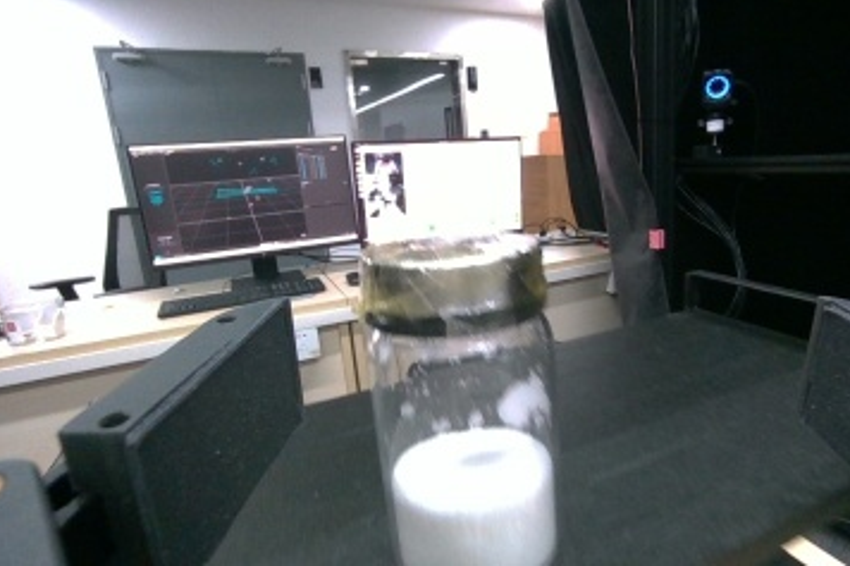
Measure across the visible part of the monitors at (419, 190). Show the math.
True span ≈ 57.9 cm
Opposite edges: (357, 193), (519, 187)
Span in pixels = √((519 - 357)² + (193 - 187)²) = 162 px
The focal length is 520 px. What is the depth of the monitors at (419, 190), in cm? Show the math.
Depth = focal length · true span / span in pixels = 520 · 57.9 / 162 = 185.9 cm
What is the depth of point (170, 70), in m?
3.291
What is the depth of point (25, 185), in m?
3.016
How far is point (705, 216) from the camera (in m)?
1.502
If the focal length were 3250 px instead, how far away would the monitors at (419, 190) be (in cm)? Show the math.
Depth = focal length · true span / span in pixels = 3250 · 57.9 / 162 = 1161.6 cm
